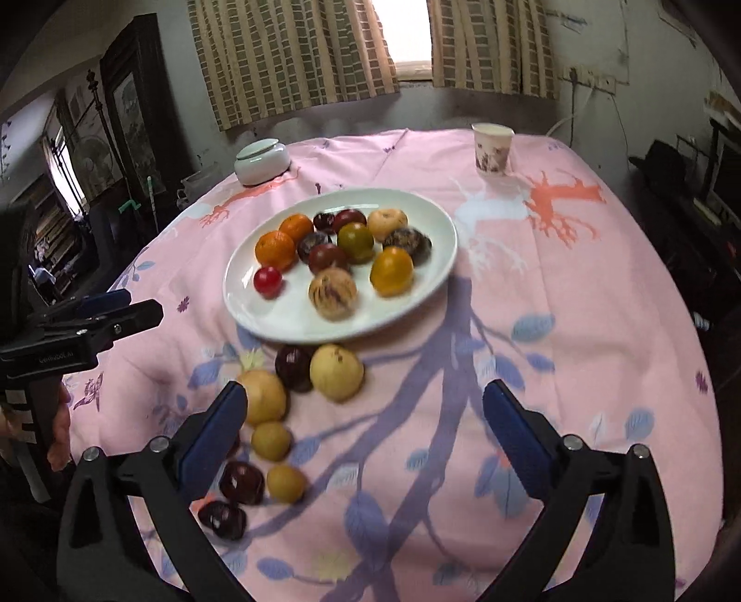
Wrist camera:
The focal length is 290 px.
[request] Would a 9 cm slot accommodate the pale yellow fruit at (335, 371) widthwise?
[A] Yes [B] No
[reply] [A] Yes
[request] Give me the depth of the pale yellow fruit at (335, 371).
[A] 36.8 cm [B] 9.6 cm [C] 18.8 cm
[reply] [C] 18.8 cm
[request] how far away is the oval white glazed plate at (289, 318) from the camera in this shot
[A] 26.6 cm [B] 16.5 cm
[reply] [A] 26.6 cm
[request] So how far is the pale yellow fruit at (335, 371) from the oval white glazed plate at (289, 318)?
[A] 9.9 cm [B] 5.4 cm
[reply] [A] 9.9 cm
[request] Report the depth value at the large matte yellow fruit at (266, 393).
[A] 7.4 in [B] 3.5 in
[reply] [A] 7.4 in
